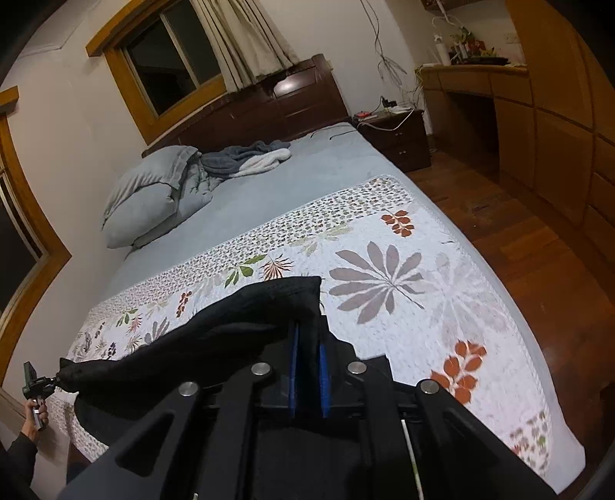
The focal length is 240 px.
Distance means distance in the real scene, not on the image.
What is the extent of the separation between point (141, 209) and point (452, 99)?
2228 millimetres

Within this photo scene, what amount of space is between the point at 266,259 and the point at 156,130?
2.082 meters

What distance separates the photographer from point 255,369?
0.076 m

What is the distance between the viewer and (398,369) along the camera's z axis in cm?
26.3

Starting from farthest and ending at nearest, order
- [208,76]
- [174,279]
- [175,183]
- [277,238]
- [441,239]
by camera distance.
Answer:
1. [208,76]
2. [175,183]
3. [174,279]
4. [277,238]
5. [441,239]

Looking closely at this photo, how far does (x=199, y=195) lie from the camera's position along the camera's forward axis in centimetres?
121.9

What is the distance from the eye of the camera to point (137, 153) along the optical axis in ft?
5.517

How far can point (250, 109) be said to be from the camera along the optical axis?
151.2cm

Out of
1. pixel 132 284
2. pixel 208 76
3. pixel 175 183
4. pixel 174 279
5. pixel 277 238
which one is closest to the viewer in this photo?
pixel 277 238

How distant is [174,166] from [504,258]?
69.17 inches

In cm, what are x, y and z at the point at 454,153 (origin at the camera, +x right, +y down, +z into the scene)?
(118.2, -87.5, 147.4)

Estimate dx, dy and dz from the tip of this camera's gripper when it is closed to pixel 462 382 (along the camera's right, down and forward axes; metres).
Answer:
(0.179, 0.103, 0.075)

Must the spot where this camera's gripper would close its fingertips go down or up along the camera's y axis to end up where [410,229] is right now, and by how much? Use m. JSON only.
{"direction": "up", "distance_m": 0.103}

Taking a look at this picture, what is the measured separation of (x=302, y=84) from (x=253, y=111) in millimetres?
433

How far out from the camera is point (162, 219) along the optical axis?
3.766ft

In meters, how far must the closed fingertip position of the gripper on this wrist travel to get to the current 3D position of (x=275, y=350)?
0.040

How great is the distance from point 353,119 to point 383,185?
1198mm

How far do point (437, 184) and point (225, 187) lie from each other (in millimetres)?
1366

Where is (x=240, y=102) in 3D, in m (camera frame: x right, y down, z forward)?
(-0.535, -1.259, 1.484)

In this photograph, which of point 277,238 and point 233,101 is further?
point 233,101

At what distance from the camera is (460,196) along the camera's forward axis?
117.8 cm

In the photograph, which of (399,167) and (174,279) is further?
(399,167)

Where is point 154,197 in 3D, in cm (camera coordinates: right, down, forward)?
(-84.9, -35.8, 106.2)

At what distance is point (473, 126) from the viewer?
1.264 metres

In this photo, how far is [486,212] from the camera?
3.306 ft

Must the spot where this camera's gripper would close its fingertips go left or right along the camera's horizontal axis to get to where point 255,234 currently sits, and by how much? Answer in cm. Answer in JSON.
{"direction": "left", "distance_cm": 16.4}

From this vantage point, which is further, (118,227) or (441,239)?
(118,227)
